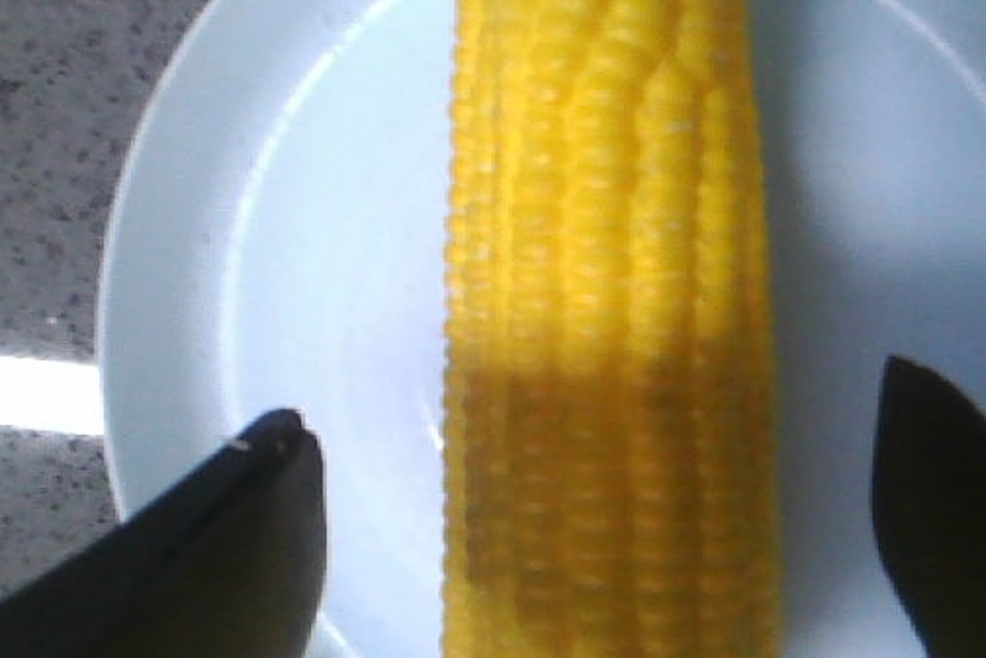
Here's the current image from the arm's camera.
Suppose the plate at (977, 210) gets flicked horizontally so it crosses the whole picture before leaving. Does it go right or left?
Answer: left
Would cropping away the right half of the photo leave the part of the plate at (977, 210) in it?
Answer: no
